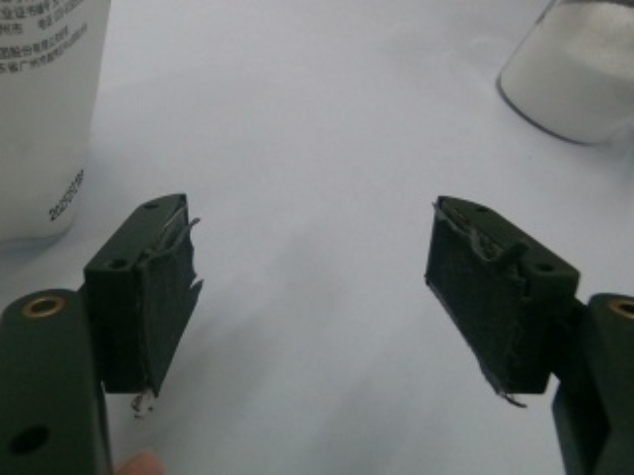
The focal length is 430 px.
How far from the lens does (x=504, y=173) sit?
23.0cm

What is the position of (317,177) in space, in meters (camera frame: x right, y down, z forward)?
(0.000, -0.025, 0.181)

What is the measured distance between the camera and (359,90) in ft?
0.779

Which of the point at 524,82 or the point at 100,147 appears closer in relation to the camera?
the point at 100,147

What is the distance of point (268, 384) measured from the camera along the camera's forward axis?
0.389 feet

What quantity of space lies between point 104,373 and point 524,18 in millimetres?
454

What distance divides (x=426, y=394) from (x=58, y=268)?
116 mm

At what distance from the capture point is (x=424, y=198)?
0.639 ft

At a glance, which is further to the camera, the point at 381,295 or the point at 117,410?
the point at 381,295

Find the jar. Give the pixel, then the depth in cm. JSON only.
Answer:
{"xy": [595, 68], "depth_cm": 24.4}

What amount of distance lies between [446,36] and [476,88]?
0.064 m

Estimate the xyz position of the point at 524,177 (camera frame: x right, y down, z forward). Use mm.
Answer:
(108, -32, 235)

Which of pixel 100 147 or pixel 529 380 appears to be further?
pixel 100 147

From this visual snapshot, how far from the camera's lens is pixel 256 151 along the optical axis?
0.586 feet

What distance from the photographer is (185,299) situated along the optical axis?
0.095 meters

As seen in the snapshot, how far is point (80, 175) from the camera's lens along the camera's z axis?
0.126 metres

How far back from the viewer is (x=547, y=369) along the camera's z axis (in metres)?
0.081

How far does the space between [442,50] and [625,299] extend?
0.891ft
